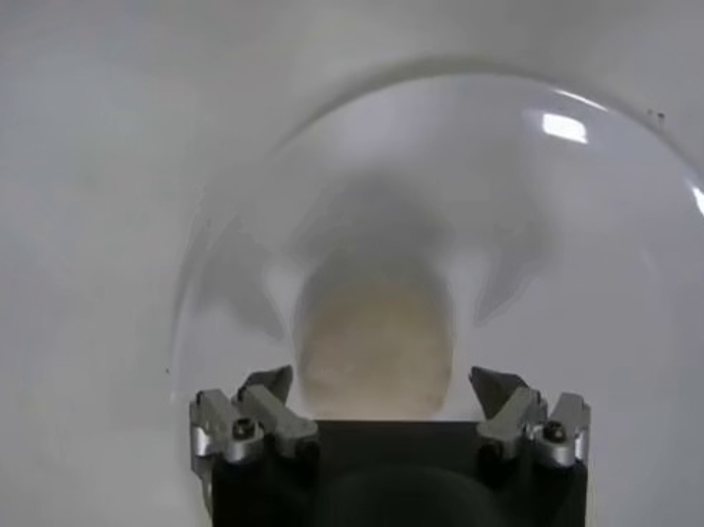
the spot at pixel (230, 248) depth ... 24 centimetres.
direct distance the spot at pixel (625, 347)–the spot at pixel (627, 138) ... 11 centimetres.
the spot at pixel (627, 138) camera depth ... 24 centimetres.
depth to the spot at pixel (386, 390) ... 27 centimetres.
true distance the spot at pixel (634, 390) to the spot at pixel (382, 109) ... 21 centimetres.
